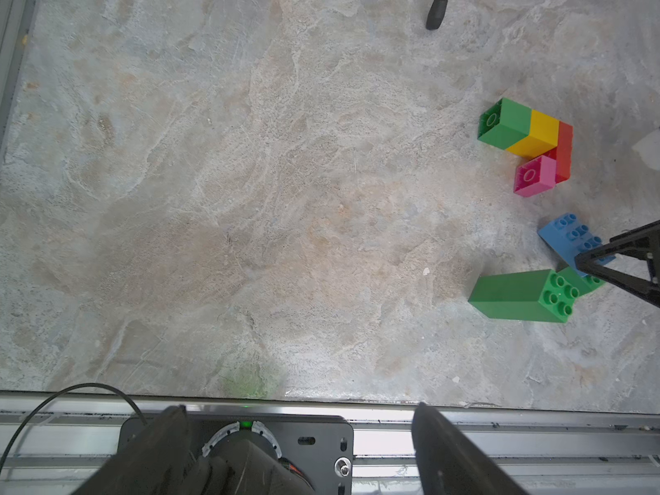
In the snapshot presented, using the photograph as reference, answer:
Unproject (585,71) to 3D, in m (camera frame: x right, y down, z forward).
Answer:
(0.334, -0.217, 0.418)

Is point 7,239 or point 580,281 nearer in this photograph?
point 7,239

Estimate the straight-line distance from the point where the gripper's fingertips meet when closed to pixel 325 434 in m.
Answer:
0.177

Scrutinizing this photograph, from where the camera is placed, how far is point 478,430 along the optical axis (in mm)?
293

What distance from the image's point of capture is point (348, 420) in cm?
25.8

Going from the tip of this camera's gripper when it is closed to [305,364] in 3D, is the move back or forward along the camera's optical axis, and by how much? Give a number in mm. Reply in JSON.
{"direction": "forward", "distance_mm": 162}

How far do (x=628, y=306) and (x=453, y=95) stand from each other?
1.052ft

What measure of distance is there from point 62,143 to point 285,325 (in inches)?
9.90

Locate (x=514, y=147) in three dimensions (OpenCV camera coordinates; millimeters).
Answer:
(212, -109, 355)

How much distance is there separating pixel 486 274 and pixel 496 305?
4.6cm

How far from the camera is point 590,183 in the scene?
39.1cm

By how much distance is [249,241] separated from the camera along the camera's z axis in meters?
0.257

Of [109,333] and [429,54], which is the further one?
[429,54]

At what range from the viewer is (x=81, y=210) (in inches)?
8.66

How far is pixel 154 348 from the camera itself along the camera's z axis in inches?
8.64

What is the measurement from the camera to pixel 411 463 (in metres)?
0.267

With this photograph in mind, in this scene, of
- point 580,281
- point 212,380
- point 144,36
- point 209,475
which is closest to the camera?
point 209,475

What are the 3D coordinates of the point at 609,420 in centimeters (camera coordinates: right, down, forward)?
(31.5, 18.4, 34.3)

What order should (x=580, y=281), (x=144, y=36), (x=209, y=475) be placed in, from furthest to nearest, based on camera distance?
(x=580, y=281)
(x=144, y=36)
(x=209, y=475)

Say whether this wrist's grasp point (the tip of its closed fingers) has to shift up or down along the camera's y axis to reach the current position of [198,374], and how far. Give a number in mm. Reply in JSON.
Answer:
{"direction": "down", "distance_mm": 50}

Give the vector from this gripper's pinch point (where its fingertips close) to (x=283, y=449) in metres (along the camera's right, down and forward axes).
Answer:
(-0.030, 0.108, 0.135)

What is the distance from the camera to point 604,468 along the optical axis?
1.079 ft

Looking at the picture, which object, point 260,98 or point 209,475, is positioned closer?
point 209,475

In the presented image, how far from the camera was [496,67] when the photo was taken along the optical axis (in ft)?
1.231

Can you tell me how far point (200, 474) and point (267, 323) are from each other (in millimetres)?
118

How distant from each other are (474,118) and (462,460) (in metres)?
0.370

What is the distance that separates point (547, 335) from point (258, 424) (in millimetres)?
328
